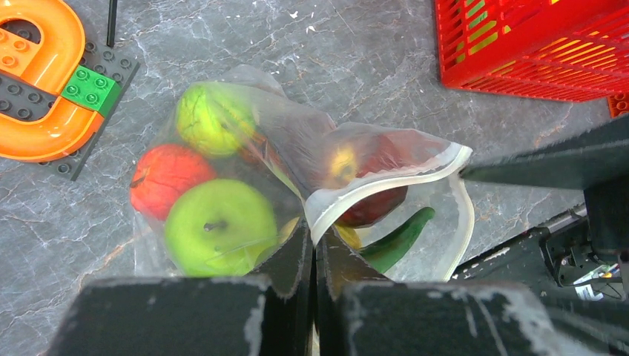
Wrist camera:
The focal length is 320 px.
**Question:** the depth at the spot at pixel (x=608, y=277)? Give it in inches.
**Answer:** Around 18.4 in.

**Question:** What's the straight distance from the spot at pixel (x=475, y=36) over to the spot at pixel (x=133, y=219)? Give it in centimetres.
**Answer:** Somewhere around 41.3 cm.

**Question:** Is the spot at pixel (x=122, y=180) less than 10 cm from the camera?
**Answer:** no

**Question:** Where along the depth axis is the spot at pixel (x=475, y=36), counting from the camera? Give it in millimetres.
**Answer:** About 366 mm from the camera.

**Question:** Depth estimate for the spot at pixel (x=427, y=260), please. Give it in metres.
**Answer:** The depth is 0.386 m.

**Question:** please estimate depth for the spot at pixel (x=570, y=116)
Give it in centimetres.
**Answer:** Somewhere near 49.2 cm.

